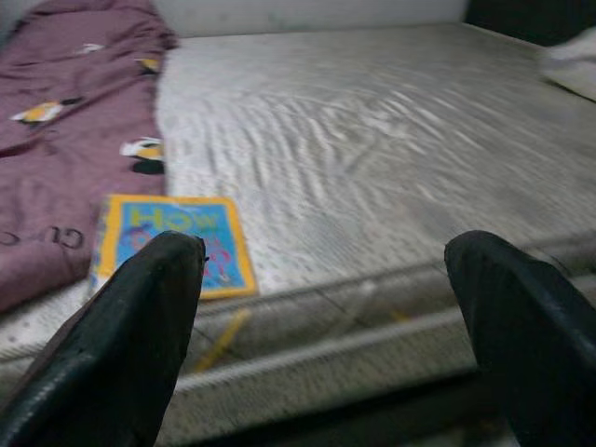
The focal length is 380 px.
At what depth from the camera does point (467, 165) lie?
2.060 feet

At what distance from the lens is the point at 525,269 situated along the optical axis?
73 millimetres

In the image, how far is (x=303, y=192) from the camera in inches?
22.29

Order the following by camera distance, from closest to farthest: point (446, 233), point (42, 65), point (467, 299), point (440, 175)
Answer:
1. point (467, 299)
2. point (446, 233)
3. point (440, 175)
4. point (42, 65)

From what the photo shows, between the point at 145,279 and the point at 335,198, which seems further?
the point at 335,198

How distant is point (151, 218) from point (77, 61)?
0.770 m

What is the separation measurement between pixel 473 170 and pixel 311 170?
26.3 centimetres

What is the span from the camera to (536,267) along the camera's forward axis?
7.3 centimetres

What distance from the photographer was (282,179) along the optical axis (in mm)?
596

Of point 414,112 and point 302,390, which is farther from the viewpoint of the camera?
point 414,112

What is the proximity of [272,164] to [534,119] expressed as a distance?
1.862ft

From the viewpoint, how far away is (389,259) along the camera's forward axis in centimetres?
45.2

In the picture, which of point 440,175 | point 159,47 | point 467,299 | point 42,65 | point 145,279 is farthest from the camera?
point 159,47

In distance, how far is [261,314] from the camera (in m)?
0.396

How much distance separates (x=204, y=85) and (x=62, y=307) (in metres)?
0.703

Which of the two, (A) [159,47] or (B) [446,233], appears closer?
(B) [446,233]

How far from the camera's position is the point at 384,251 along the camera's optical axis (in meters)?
0.462

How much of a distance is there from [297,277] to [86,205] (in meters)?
0.278

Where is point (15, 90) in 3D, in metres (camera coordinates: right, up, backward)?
(-0.630, 0.292, -0.850)

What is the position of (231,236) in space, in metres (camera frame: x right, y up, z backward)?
(-0.083, -0.019, -0.479)

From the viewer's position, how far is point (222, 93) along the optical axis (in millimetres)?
903

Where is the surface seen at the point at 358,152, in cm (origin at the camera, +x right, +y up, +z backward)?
(10.8, 12.1, -66.6)

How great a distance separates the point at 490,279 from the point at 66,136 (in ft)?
2.414
